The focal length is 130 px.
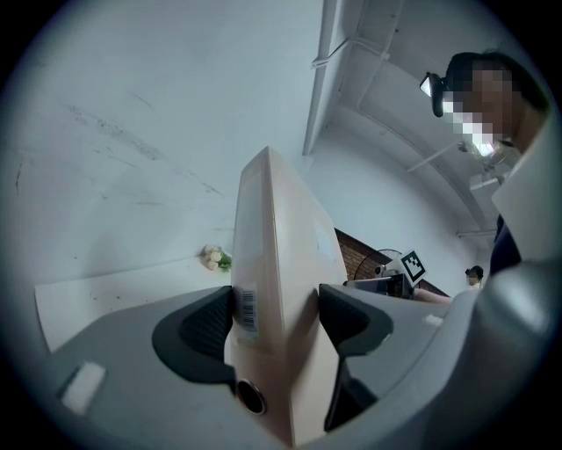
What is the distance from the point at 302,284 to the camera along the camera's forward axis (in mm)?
95

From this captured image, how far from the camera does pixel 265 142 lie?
2.058 feet

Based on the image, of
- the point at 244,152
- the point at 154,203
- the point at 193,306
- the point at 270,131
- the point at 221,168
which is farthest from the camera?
the point at 270,131

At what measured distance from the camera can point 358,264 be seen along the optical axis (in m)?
1.90

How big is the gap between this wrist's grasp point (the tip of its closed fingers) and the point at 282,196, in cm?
7.7

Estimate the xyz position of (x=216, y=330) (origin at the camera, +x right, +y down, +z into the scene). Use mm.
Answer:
(-36, 64, 63)

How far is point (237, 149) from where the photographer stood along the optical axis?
0.46 m

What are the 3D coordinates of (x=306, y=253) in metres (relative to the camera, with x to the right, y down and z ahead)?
(0.025, 0.026, 0.111)

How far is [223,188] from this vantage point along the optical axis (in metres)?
0.50

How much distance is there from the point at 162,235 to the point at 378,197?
2522mm

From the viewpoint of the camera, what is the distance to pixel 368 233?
1.80 meters

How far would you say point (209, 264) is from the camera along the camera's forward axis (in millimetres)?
491

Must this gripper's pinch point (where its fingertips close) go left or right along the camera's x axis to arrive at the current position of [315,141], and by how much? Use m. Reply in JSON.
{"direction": "right", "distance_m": 0.634}

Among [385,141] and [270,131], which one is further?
[385,141]

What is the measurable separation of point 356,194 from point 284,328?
2.23 metres

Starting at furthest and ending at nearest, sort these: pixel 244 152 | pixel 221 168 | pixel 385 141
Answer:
pixel 385 141
pixel 244 152
pixel 221 168

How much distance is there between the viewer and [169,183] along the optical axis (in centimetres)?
26.6

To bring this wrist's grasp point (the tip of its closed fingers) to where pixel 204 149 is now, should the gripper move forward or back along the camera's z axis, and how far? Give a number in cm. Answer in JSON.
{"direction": "forward", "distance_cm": 20.7}

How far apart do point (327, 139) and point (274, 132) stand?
1.85m

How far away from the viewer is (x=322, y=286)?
0.09 m

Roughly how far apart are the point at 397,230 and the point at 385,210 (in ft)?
1.33

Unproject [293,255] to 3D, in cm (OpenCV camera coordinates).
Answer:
(1.3, 2.4, 9.9)

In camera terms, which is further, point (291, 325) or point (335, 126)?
point (335, 126)

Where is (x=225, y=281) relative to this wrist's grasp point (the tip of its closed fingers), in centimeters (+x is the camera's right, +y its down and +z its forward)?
(-21.2, 17.7, 37.0)

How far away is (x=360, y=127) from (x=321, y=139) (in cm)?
73.1

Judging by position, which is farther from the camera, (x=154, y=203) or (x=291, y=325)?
(x=154, y=203)

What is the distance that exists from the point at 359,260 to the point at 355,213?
0.77 metres
